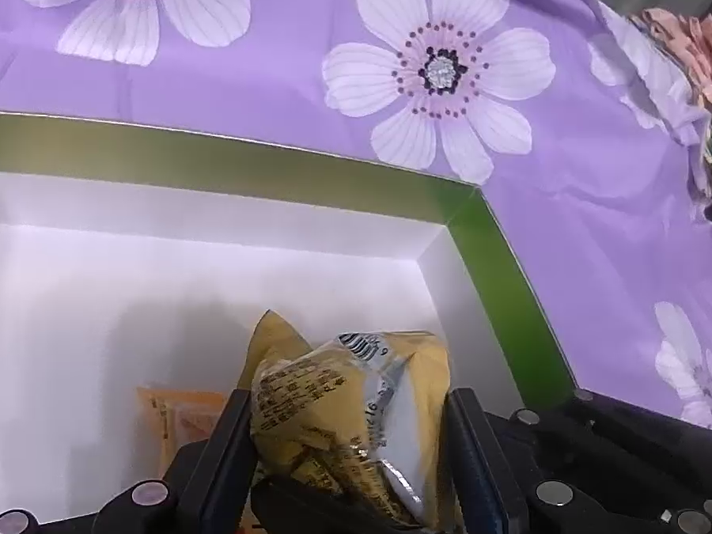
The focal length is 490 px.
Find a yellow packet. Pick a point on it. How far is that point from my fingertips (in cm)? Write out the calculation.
Where the fingertips would meet: at (356, 398), depth ≈ 13.1 cm
Yellow packet: at (346, 413), depth ≈ 10.0 cm
Forward = object depth - fingertip depth = 10.0 - 13.1 = -3.1 cm
Right of the fingertips ≈ -0.2 cm
Down from the fingertips ≈ -0.5 cm
Total distance = sqrt(forward^2 + right^2 + down^2) = sqrt((-3.1)^2 + (-0.2)^2 + (-0.5)^2) = 3.1 cm
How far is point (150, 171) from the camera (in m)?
0.187
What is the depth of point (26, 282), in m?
0.174
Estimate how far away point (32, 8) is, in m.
0.268
